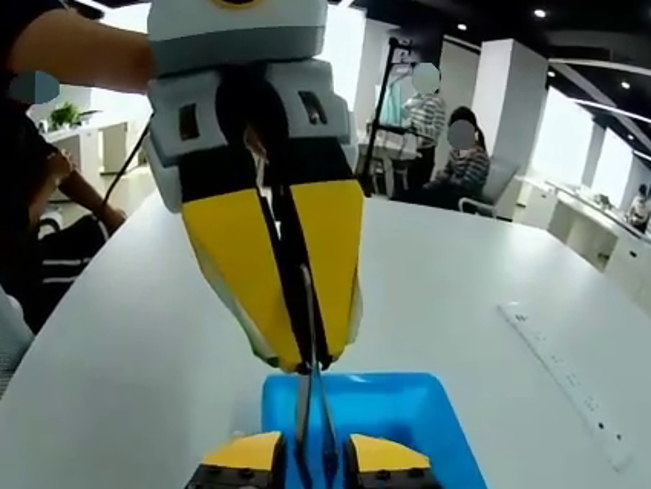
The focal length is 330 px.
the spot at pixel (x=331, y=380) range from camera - 19.3 centimeters
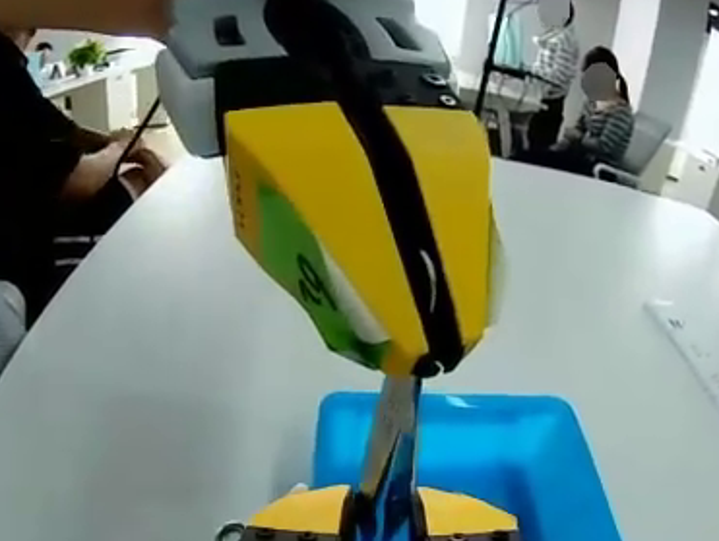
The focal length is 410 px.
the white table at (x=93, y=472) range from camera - 16.7 centimeters
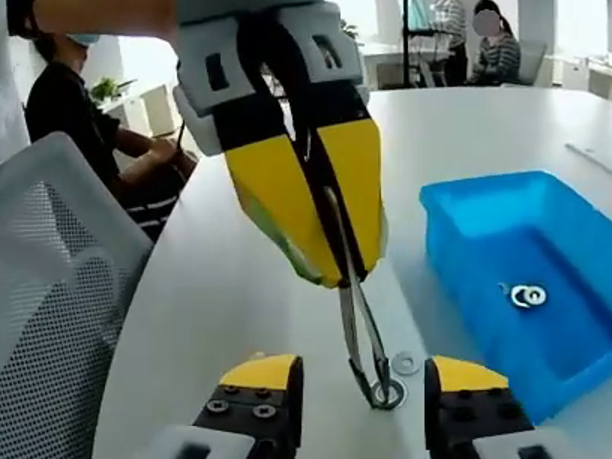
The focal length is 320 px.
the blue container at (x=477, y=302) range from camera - 14.6 centimeters
